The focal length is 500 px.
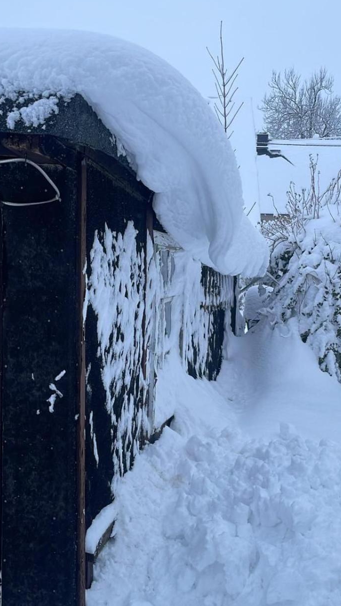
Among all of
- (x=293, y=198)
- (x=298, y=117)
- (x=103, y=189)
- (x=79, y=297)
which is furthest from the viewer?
(x=298, y=117)

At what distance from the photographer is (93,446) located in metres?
2.55

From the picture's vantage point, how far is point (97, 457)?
2597 mm

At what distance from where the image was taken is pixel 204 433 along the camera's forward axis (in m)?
4.56

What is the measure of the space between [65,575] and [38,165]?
1809 millimetres

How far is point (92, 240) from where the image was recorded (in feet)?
7.96

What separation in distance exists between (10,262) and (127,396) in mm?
1296

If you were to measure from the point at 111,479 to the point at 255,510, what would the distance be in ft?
2.80

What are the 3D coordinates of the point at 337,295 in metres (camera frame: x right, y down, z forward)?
(2.21, -0.10, 6.52)

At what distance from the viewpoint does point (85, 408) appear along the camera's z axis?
233 centimetres

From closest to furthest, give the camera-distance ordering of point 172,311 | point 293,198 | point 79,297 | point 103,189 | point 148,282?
point 79,297 < point 103,189 < point 148,282 < point 172,311 < point 293,198

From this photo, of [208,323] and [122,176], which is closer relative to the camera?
[122,176]

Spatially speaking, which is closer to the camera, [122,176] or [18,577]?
[18,577]

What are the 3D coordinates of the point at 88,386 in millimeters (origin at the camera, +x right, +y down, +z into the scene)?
(-401, 410, 2441)

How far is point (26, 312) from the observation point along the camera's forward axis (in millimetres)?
2204

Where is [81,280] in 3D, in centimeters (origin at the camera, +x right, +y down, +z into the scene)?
(-39, -10, 221)

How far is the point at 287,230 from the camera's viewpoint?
24.5ft

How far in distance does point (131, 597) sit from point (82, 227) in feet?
5.97

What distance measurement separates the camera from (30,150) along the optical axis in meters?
1.99

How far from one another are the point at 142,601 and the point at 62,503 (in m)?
0.70

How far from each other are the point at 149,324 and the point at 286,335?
3533 millimetres

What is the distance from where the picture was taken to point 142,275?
3.46 metres

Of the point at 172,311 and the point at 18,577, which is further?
the point at 172,311
